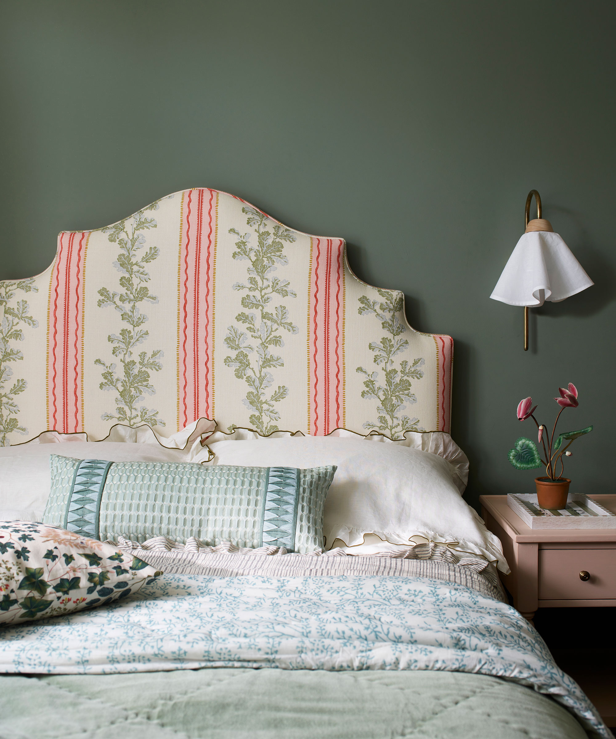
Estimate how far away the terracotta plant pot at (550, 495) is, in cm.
168.7
